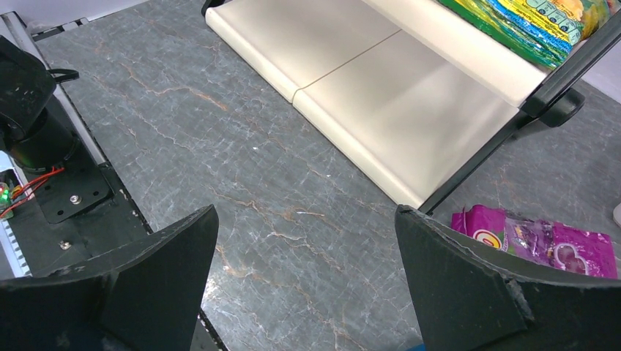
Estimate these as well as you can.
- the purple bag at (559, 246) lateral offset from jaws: 0.27 meters to the right
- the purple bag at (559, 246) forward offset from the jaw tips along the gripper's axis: 0.07 meters
